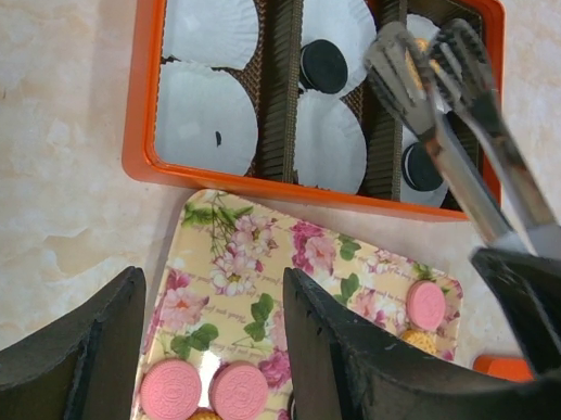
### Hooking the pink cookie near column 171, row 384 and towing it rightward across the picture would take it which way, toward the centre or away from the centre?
Toward the centre

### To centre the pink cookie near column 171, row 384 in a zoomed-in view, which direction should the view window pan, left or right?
Left

